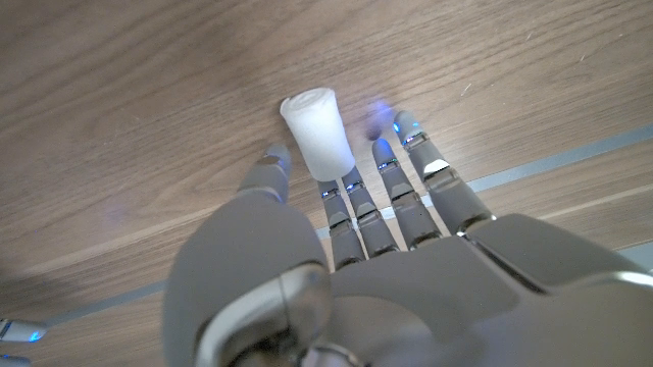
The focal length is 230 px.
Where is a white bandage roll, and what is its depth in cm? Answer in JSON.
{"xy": [309, 110], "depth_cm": 13.0}
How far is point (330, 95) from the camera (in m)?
0.136
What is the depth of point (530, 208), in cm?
27.0
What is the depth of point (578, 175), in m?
0.242
